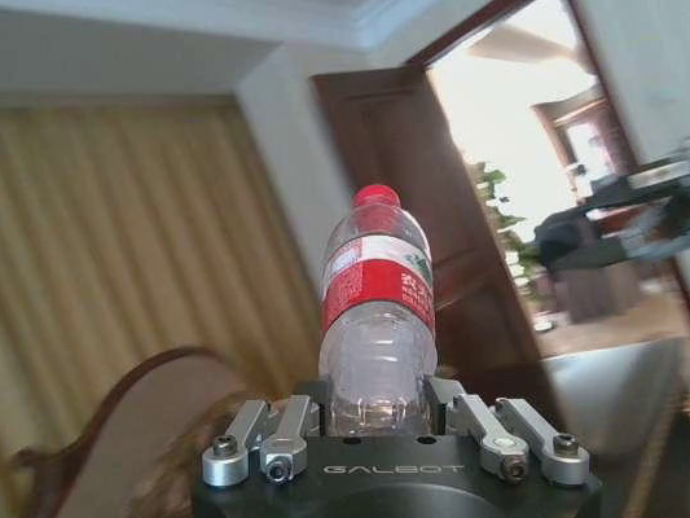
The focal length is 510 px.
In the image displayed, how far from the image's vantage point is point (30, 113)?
239.0 centimetres

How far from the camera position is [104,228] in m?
2.463

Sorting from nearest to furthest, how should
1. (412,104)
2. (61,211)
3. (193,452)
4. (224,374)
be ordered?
(193,452)
(224,374)
(61,211)
(412,104)

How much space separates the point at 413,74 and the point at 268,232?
124.7 centimetres

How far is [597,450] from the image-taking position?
2.075 ft

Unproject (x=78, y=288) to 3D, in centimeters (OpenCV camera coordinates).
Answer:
(-120.0, 13.2, 229.5)

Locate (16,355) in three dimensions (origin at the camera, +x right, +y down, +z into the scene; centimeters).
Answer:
(-130.0, 38.2, 200.5)

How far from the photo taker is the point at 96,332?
228.9 cm

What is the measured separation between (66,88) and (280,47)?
0.985 metres

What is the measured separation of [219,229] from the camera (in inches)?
114.69

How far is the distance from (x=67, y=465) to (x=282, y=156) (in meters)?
1.703

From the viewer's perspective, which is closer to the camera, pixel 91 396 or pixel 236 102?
pixel 91 396

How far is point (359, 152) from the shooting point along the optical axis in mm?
2442

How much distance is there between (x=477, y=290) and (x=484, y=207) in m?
0.491

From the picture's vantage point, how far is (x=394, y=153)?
2.580m

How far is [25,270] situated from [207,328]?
2.870 ft

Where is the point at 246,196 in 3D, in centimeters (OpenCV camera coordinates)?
(-59.9, -38.1, 312.8)

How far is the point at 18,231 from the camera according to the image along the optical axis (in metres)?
2.191

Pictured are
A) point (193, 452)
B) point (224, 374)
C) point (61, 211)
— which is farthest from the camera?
point (61, 211)

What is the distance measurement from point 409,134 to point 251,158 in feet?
3.524

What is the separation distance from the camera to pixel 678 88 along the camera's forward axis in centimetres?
214.7

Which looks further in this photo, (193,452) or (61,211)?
(61,211)

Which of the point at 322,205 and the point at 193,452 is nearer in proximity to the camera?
the point at 193,452
